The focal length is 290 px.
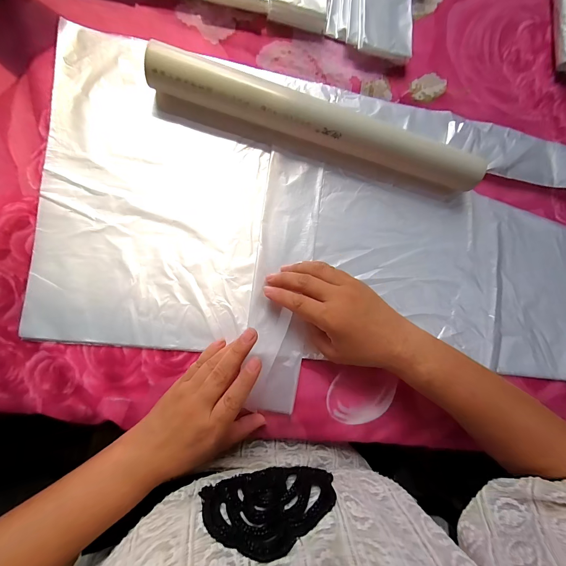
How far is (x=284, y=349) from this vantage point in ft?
0.980

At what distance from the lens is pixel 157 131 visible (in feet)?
0.955

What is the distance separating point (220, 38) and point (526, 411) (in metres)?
0.474

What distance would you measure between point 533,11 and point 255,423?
0.619 metres

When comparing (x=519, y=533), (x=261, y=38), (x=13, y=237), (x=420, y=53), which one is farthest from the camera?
(x=420, y=53)

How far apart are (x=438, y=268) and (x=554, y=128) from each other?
25.4cm

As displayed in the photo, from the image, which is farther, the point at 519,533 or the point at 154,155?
the point at 154,155

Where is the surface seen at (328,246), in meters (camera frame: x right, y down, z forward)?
(0.050, -0.040, 0.317)

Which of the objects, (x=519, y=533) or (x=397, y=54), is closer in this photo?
(x=519, y=533)

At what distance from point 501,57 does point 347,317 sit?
410 millimetres

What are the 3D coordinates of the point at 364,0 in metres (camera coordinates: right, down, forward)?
(0.090, -0.314, 0.319)

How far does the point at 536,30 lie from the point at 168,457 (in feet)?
2.153

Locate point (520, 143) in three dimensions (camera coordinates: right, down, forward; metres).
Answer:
(0.292, -0.172, 0.352)

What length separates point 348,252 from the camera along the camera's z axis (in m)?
0.323

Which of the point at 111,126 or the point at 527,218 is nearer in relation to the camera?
the point at 111,126

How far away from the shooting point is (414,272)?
33.3 centimetres

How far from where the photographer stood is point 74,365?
0.883 ft

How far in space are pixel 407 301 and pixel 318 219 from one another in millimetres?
138

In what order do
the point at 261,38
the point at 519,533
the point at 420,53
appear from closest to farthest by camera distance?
1. the point at 519,533
2. the point at 261,38
3. the point at 420,53

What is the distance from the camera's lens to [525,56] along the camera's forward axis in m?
0.373

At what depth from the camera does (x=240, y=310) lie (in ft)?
0.974

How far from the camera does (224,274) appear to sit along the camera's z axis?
0.973 feet

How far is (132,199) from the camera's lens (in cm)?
28.4
